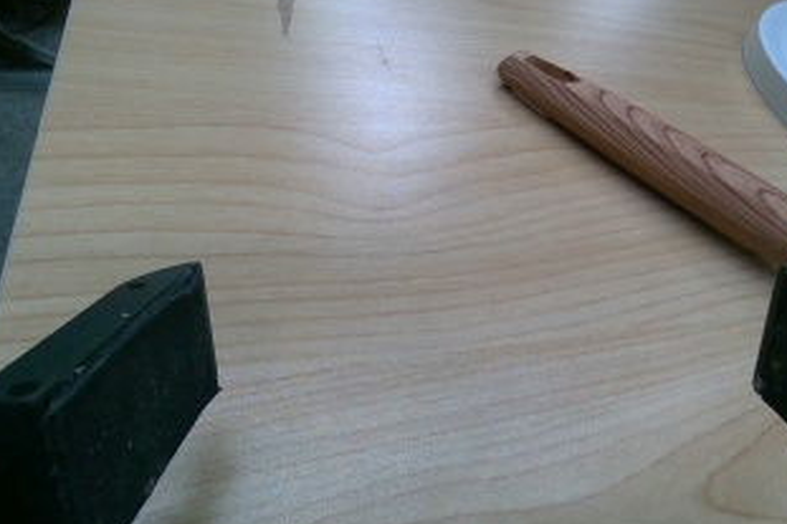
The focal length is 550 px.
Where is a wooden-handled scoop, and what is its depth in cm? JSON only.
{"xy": [704, 183], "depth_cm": 17.1}
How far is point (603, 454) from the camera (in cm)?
12.4
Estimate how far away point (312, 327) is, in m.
0.130
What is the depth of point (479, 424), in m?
0.123
